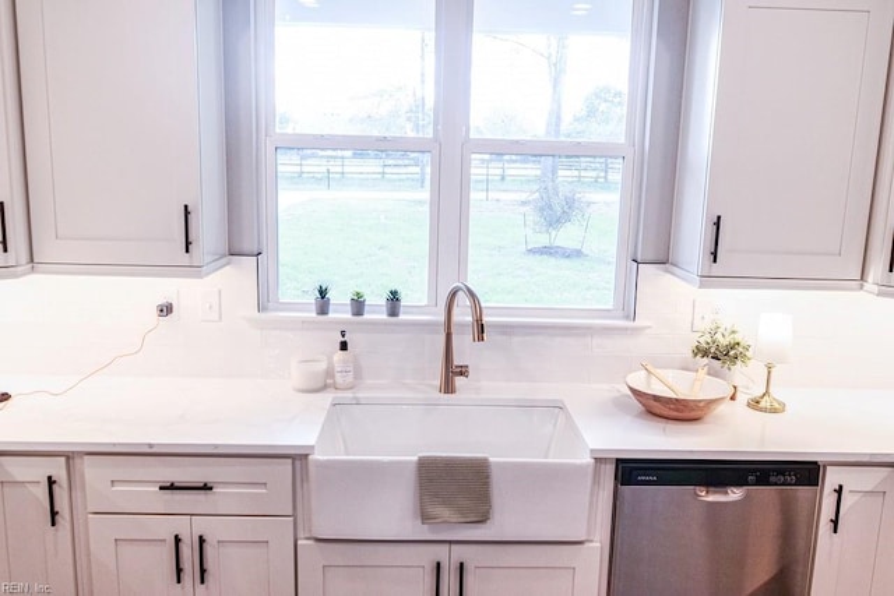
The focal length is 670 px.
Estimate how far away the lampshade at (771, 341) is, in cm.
233.4
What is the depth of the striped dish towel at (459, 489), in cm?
193.8
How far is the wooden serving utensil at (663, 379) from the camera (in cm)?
229.3
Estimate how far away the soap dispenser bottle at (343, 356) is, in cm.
241.0
